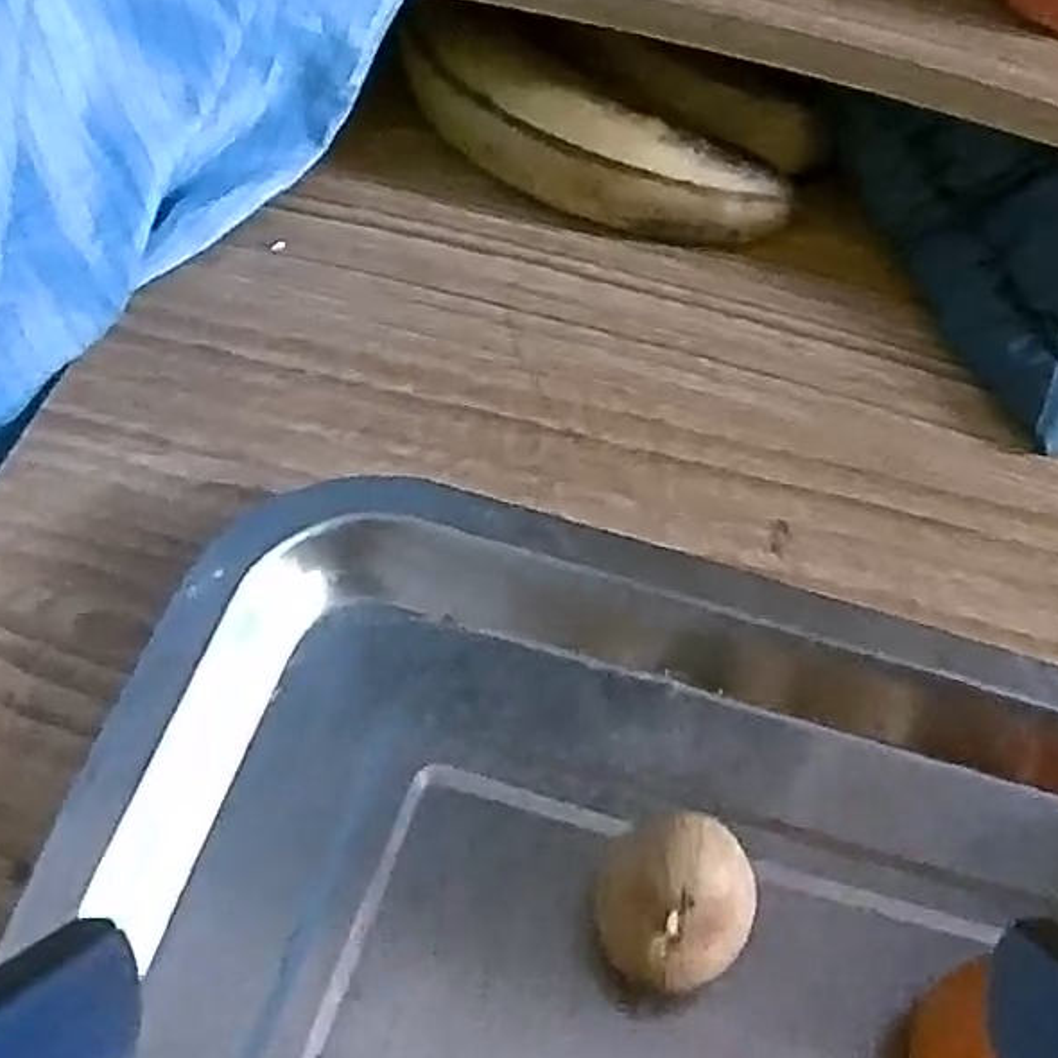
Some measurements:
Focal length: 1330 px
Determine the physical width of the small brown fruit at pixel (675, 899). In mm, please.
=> Around 26 mm across.
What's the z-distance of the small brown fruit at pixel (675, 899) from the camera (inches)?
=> The small brown fruit at pixel (675, 899) sits about 8.3 in away.
